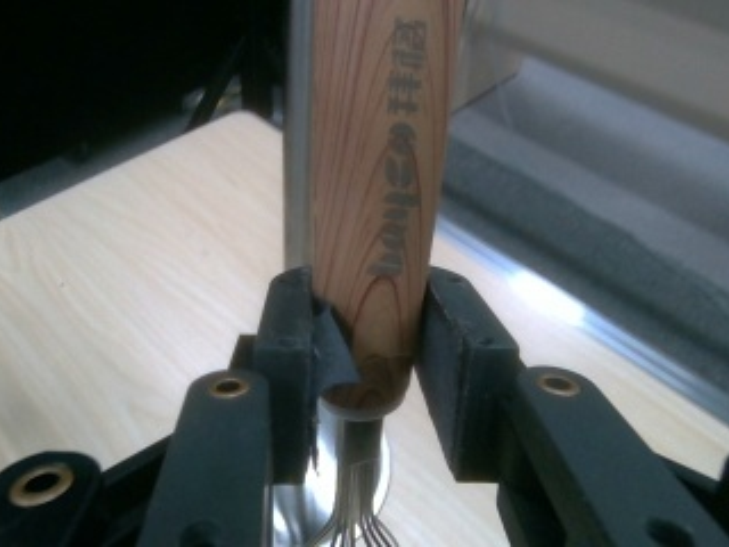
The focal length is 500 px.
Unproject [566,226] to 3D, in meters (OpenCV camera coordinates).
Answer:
(0.537, -0.125, 1.380)

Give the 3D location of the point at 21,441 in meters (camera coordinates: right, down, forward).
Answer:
(-0.271, 0.133, 0.367)

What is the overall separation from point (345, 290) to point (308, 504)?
31.0cm

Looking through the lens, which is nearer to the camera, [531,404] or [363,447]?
[531,404]

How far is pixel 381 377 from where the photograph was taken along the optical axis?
0.094 metres

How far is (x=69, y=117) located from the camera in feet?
3.531

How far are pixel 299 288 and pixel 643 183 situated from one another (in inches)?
65.49

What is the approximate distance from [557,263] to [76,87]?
122.0 cm

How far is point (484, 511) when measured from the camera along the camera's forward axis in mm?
378

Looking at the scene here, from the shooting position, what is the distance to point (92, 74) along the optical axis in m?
1.061

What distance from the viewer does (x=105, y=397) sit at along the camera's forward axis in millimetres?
397

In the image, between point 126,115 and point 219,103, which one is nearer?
point 126,115

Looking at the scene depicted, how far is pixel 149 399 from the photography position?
40.1cm

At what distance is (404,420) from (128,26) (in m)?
1.098

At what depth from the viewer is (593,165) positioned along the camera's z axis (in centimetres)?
155.1

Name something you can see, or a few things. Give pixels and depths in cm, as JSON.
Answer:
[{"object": "wooden handle", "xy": [379, 172], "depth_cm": 8.3}]

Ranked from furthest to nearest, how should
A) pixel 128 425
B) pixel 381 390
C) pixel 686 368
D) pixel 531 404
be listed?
pixel 686 368 → pixel 128 425 → pixel 381 390 → pixel 531 404

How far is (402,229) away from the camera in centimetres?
8.7
